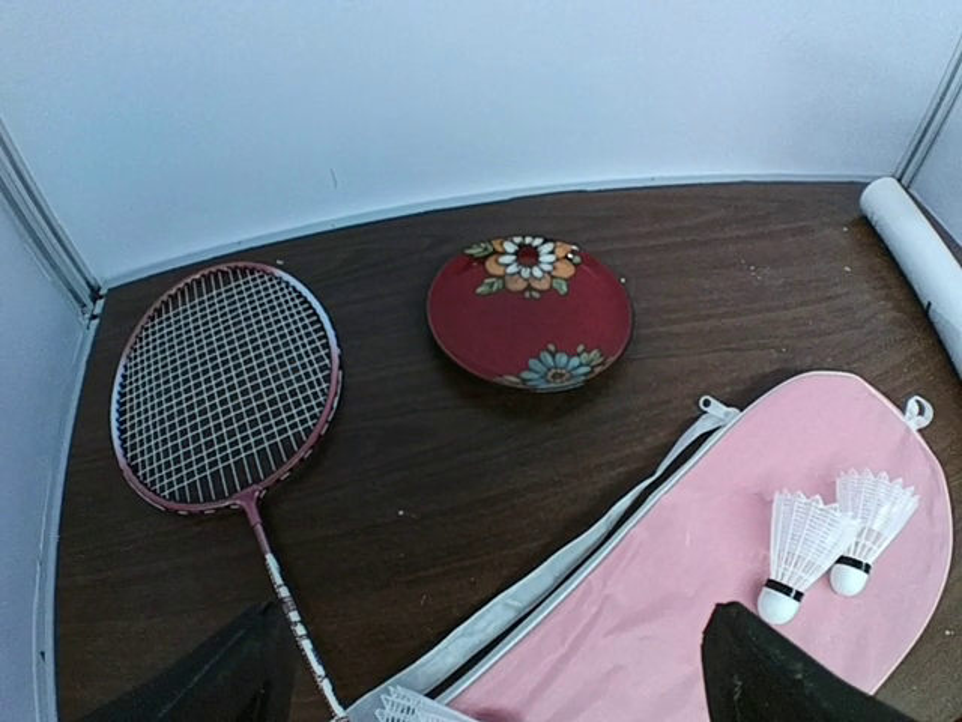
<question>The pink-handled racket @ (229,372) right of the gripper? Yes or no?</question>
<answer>No</answer>
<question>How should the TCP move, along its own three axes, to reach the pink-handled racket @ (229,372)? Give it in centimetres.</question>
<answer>Using the gripper's own axes, the move from the fingertips to the pink-handled racket @ (229,372) is 20.9 cm to the left, 5.7 cm down and 26.1 cm forward.</answer>
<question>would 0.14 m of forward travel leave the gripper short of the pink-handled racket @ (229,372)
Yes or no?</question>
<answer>Yes</answer>
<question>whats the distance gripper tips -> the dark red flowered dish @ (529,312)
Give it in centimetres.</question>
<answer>Something like 31.7 cm.</answer>
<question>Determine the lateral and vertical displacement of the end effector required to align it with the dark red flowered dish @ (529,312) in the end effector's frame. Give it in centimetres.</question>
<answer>Move 2.3 cm to the right and 2.9 cm down.</answer>
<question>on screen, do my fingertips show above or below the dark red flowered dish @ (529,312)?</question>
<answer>In the image, the fingertips are below the dark red flowered dish @ (529,312).</answer>
